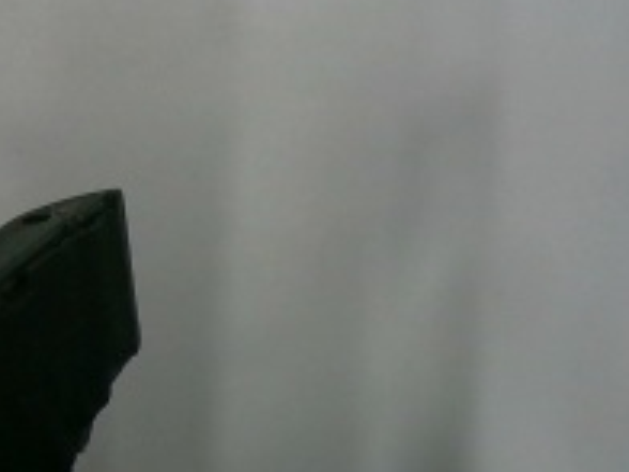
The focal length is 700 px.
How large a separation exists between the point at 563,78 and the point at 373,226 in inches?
2.68

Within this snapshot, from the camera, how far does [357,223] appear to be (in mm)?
192

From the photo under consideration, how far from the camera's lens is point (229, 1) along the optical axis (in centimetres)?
19.1

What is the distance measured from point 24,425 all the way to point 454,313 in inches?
5.32

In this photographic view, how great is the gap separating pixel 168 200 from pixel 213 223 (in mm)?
13

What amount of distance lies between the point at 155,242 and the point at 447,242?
0.079 meters

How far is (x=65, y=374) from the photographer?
82 millimetres

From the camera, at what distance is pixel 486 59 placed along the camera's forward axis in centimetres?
18.9

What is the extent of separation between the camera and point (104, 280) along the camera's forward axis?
0.290ft

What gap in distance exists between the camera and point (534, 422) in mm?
193

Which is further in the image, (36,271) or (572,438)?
(572,438)

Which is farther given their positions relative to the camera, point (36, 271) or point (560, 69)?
point (560, 69)

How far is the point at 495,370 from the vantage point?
19.3 cm

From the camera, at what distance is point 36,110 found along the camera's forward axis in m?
0.195

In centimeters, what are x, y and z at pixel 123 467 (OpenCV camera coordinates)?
(-5.0, 6.1, 19.8)

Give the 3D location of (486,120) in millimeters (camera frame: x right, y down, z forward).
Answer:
(48, -32, 189)

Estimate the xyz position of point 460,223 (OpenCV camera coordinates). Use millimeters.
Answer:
(41, -4, 191)

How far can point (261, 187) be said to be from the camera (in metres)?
0.193
